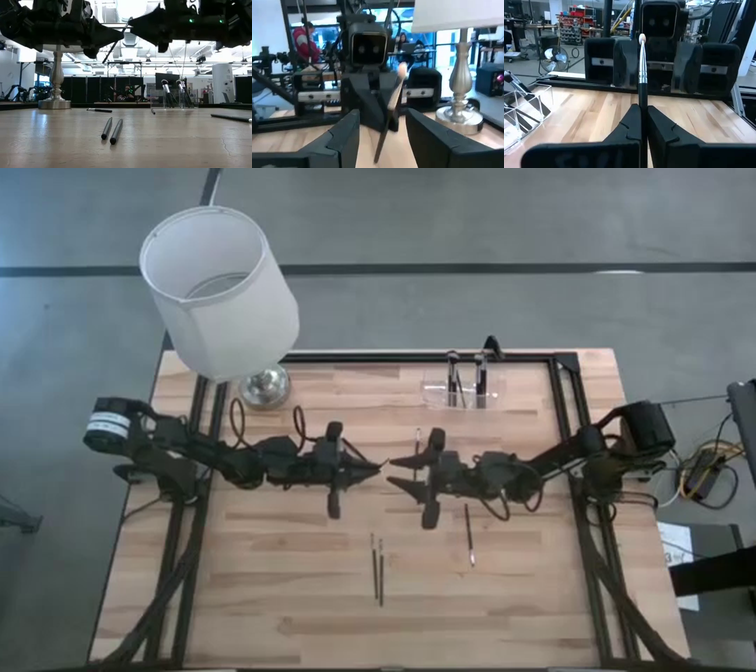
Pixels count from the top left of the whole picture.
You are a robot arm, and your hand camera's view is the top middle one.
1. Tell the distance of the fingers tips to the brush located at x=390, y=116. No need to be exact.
The brush located at x=390, y=116 lies roughly 2 cm from the fingertips.
